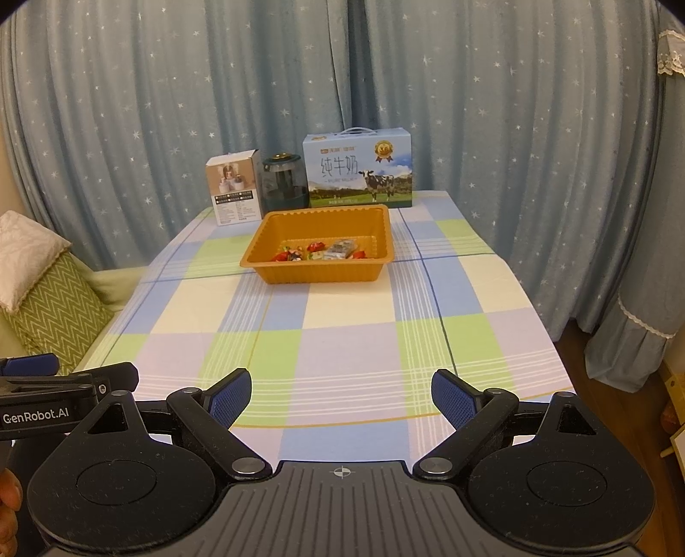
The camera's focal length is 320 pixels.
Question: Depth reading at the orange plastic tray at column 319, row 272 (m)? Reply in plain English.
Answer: It's about 0.567 m away.

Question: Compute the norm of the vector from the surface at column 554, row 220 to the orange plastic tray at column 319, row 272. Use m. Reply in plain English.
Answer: It's about 1.055 m.

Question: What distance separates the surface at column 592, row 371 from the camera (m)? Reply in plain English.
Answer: The camera is 1.131 m from the surface at column 592, row 371.

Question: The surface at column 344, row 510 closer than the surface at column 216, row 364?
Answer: yes

